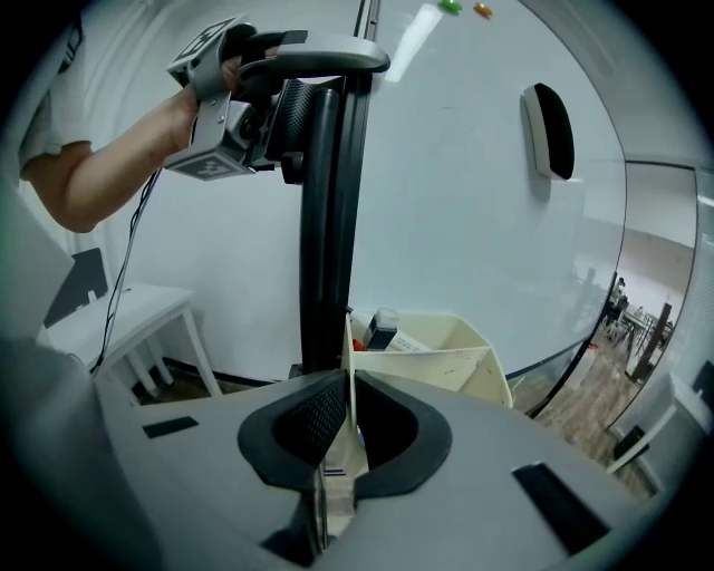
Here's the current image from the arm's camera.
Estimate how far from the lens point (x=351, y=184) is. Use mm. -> 105 mm.
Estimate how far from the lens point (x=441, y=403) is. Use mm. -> 62 mm.
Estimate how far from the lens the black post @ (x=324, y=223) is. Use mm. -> 108 mm.
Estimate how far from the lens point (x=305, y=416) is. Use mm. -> 64 mm.
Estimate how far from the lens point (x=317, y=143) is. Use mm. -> 96 mm.
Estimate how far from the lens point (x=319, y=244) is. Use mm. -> 110 mm.
